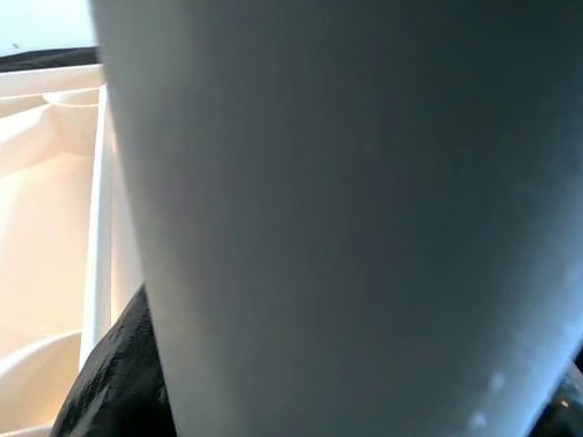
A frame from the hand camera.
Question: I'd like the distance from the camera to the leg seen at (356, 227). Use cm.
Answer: approximately 5.0 cm

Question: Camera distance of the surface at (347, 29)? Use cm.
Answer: approximately 4.5 cm

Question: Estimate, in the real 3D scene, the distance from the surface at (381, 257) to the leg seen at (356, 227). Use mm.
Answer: approximately 4 mm

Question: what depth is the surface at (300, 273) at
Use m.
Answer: approximately 0.053 m

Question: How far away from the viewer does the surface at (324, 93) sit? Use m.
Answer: approximately 0.047 m

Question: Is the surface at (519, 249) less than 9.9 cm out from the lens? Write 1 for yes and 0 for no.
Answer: 1

